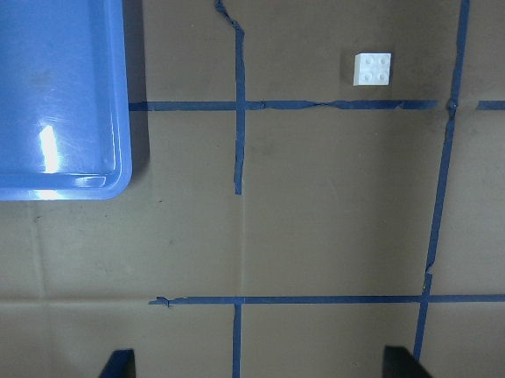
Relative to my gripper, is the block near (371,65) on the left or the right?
Right.
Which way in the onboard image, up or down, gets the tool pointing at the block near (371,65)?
Up.
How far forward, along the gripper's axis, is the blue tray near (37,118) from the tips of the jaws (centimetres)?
30.7 cm.
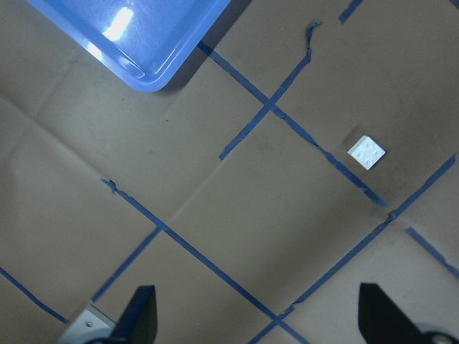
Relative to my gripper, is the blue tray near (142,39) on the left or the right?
Left.
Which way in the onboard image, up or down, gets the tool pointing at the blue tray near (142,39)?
Up.
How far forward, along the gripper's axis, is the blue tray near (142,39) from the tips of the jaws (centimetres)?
30.5 cm.
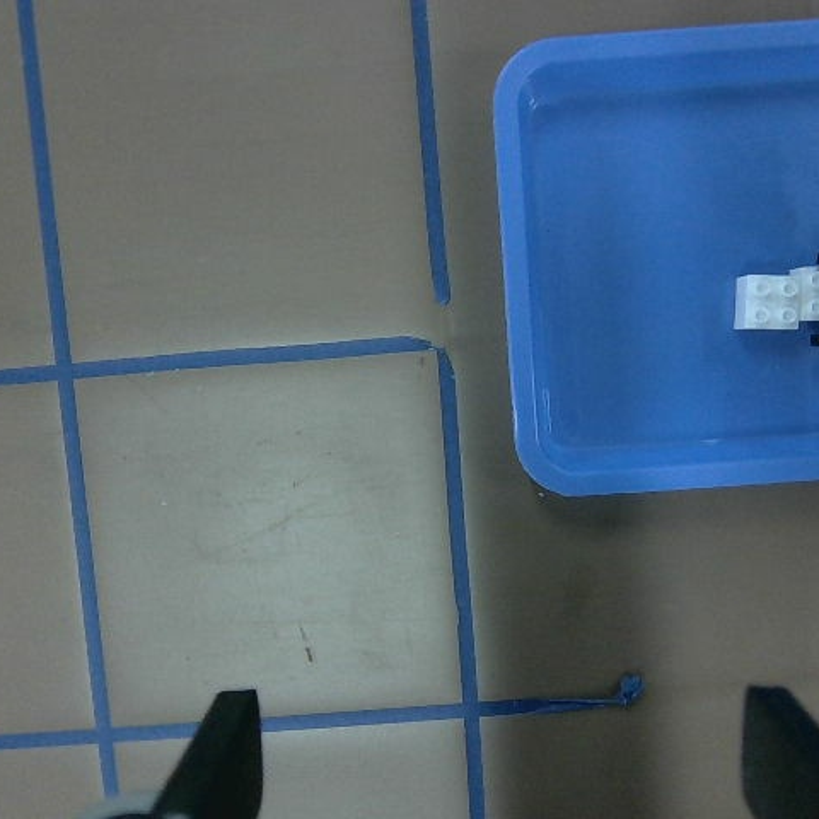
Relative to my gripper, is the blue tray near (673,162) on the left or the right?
Right.
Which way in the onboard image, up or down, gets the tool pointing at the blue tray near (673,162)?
Up.
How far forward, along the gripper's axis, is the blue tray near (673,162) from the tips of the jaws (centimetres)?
34.7 cm.
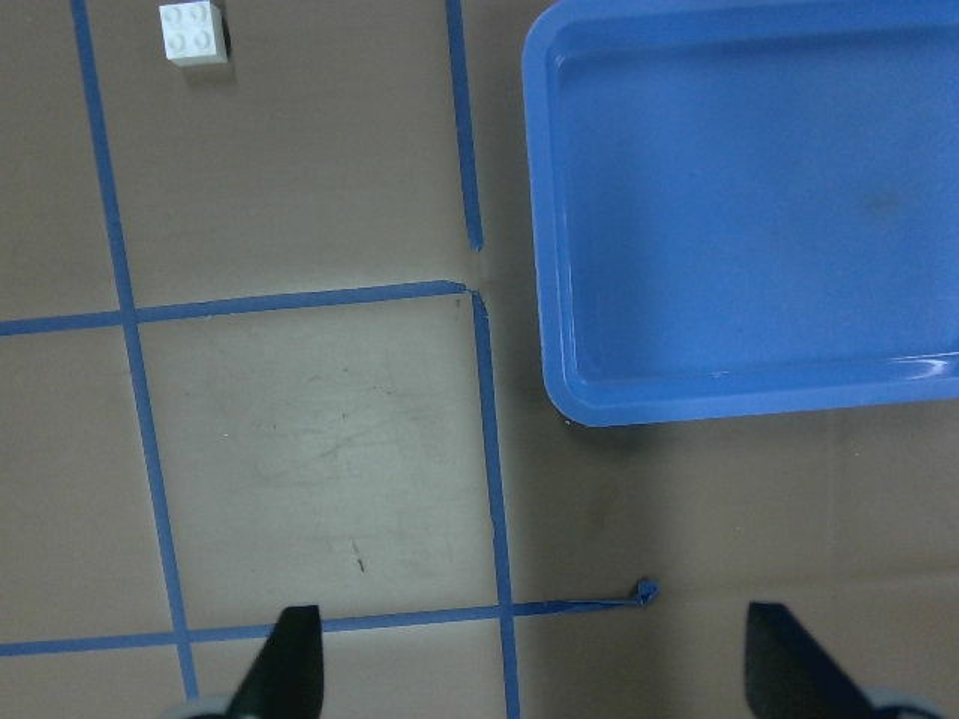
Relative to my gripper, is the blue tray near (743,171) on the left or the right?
Right.
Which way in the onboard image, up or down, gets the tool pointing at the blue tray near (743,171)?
Up.
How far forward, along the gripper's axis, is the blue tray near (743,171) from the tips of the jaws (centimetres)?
31.8 cm.
